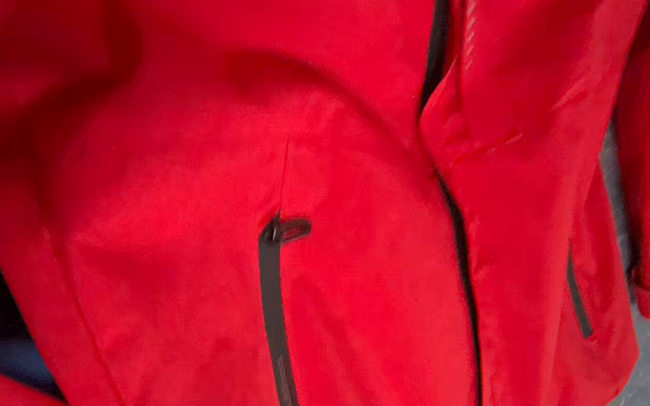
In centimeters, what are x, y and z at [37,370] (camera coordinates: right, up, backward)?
(-9.3, -5.1, -14.9)

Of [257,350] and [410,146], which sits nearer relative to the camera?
[257,350]

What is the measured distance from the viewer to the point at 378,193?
26.1 centimetres

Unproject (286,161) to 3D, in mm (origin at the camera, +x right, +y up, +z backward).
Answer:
(-17, 17, -214)

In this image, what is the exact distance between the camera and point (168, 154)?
0.540ft

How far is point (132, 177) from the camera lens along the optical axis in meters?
0.157

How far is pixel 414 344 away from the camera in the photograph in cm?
30.2

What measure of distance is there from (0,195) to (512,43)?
1.081 ft

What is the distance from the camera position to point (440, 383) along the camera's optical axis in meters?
0.319

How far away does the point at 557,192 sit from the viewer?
1.154ft

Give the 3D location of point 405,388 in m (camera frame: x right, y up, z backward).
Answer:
(0.049, -0.109, -0.300)

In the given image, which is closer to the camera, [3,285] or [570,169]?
[3,285]

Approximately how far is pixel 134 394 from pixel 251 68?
0.408 feet

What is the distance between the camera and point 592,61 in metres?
0.361

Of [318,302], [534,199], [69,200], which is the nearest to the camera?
[69,200]

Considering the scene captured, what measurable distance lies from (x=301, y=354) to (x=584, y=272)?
12.59 inches

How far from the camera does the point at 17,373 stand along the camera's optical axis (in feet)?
0.478

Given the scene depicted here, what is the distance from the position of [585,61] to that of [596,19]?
2.8 cm

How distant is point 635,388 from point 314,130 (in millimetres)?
548

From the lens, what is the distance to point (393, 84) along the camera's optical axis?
11.48 inches

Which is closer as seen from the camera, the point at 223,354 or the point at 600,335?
the point at 223,354

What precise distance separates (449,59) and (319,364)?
201 mm

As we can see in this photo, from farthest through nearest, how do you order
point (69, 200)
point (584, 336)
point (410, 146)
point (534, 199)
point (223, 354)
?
point (584, 336), point (534, 199), point (410, 146), point (223, 354), point (69, 200)
